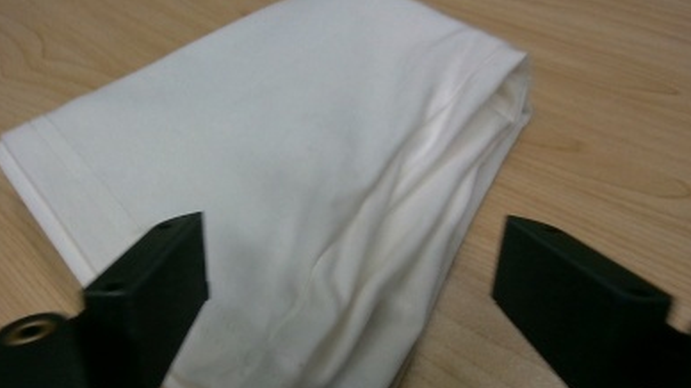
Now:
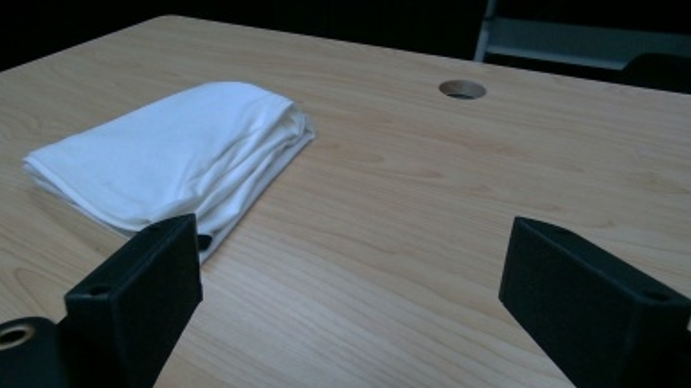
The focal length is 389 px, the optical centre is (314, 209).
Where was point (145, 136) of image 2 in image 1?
[214, 108]
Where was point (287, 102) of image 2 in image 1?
[510, 53]
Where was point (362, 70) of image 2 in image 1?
out of view
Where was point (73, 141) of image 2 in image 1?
[82, 113]
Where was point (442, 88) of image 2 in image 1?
out of view
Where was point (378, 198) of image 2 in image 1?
out of view
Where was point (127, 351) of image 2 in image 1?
on the gripper
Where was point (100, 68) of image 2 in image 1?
out of view
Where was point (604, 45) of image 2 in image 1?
out of view
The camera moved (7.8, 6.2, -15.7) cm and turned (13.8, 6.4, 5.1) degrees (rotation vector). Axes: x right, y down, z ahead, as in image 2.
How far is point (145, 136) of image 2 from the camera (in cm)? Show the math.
In image 1: (214, 108)
Lens distortion: small
Without the rotation = (214, 108) rotated by (-13.8, -6.4, -5.1) degrees = (165, 213)
Parallax in y = 213 - 136 = 77 px
Pixels from centre = 213 - 209 = 4 px
Depth = (focal length * move down - pixels from centre * move ahead) / parallax = (389 * 6.2 - 4 * (-15.7)) / 77 = (2411.8 - (-62.8)) / 77 = 2474.6 / 77 = 32.1 cm
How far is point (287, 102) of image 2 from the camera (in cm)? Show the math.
In image 1: (510, 53)
Lens distortion: small
Without the rotation = (510, 53) rotated by (-13.8, -6.4, -5.1) degrees = (439, 145)
Parallax in x = 439 - 287 = 152 px
Pixels from centre = 439 - 314 = 125 px
Depth = (focal length * move right - pixels from centre * move ahead) / parallax = (389 * 7.8 - 125 * (-15.7)) / 152 = (3034.2 - (-1962.5)) / 152 = 4996.7 / 152 = 32.9 cm
